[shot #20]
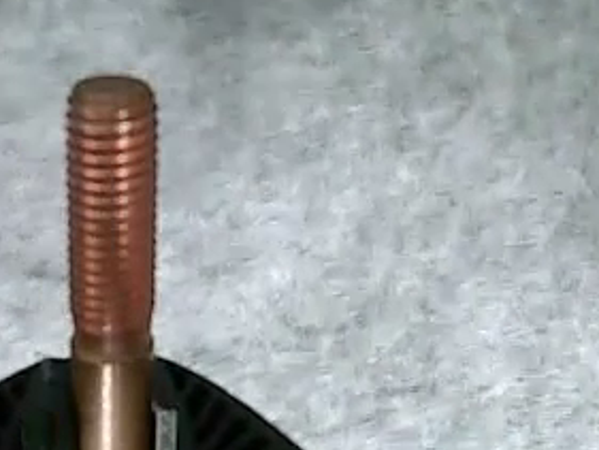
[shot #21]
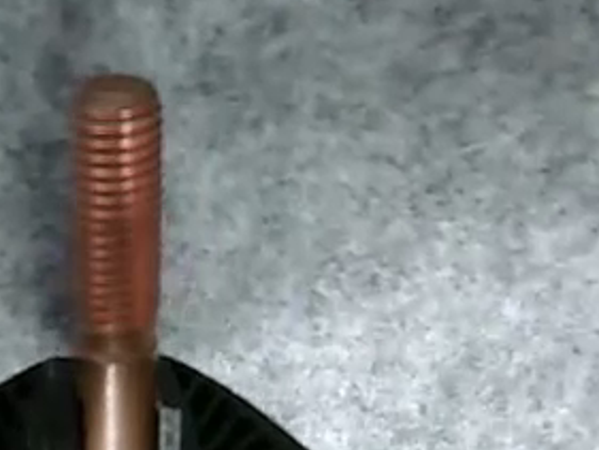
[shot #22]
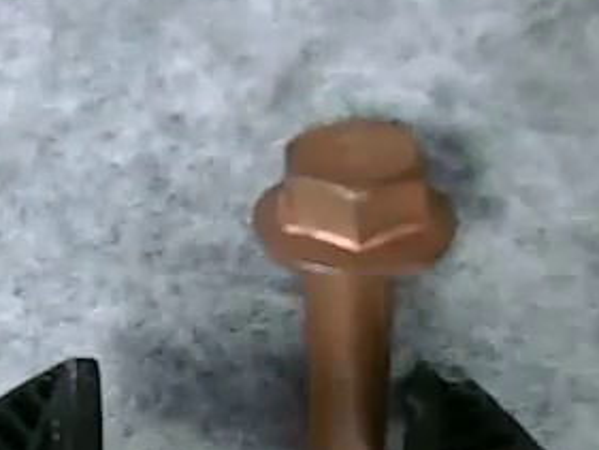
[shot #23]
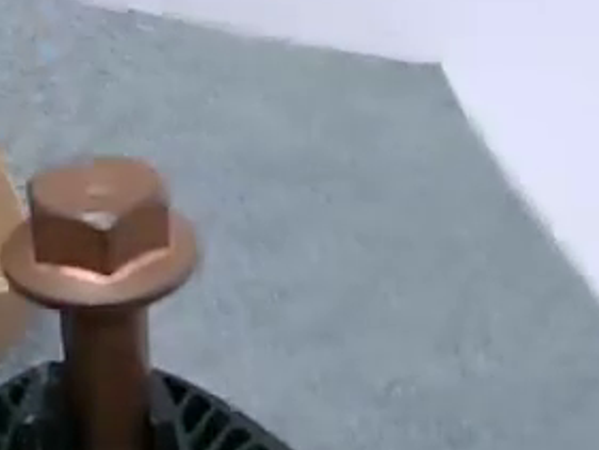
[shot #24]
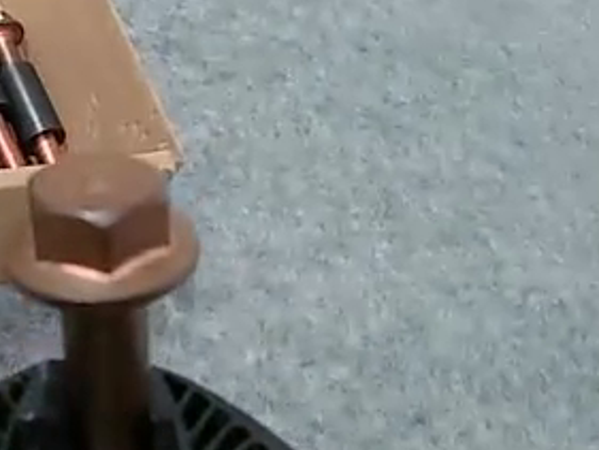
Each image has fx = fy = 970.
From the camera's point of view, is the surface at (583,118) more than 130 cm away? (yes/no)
no
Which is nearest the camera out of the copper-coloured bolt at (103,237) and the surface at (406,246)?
the copper-coloured bolt at (103,237)
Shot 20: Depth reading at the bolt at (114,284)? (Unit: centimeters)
about 10.9 cm
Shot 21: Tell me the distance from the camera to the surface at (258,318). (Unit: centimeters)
about 13.0 cm
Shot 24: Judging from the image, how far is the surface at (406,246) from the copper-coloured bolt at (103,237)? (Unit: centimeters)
about 36.4 cm
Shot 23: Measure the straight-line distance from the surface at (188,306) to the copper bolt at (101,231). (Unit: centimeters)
about 37.3 cm
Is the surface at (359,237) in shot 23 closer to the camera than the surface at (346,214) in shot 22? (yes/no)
no
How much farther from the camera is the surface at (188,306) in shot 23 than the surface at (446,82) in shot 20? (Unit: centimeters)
29.8 cm
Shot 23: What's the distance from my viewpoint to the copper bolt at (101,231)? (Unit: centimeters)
about 10.7 cm
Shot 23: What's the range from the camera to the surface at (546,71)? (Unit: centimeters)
about 76.7 cm
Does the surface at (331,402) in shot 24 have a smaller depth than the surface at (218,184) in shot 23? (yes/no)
yes
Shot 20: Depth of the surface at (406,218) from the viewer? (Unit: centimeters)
about 18.8 cm
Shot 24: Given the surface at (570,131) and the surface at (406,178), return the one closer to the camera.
the surface at (406,178)
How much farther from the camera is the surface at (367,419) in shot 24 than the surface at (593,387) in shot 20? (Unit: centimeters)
17.2 cm
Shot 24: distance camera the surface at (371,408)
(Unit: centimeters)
about 38.8 cm
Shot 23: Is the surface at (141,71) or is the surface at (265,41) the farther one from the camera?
the surface at (265,41)
